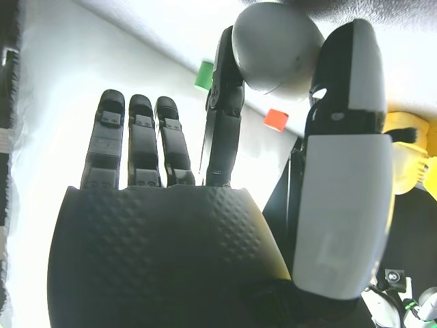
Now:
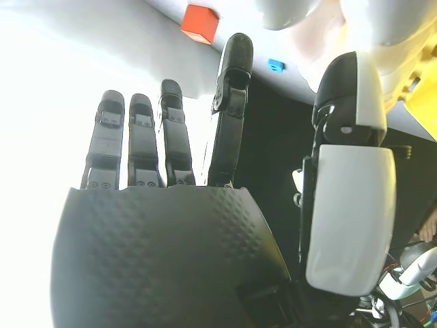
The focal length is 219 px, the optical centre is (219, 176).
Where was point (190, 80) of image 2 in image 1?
[256, 143]
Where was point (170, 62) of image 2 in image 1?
[244, 131]
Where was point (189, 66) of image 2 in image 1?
[256, 134]
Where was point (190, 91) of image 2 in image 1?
[254, 151]
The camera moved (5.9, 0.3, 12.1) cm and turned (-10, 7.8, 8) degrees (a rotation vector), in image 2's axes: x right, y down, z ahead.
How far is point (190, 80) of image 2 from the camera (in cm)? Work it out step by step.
In image 1: (256, 143)
Lens distortion: small
With the camera's turn undone = (256, 143) rotated by (10, -7.8, -8) degrees = (219, 100)
Parallax in x = 219 - 190 = 29 px
Pixels from centre = 219 - 219 = 0 px
Depth = (focal length * move right - pixels from centre * move ahead) / parallax = (219 * 5.9 - 0 * 12.1) / 29 = (1292.1 - 0) / 29 = 1292.1 / 29 = 44.6 cm
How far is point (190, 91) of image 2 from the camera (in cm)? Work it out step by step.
In image 1: (254, 151)
Lens distortion: small
With the camera's turn undone = (254, 151) rotated by (10, -7.8, -8) degrees = (218, 109)
Parallax in x = 218 - 190 = 28 px
Pixels from centre = 218 - 219 = -1 px
Depth = (focal length * move right - pixels from centre * move ahead) / parallax = (219 * 5.9 - (-1) * 12.1) / 28 = (1292.1 - (-12.1)) / 28 = 1304.2 / 28 = 46.6 cm
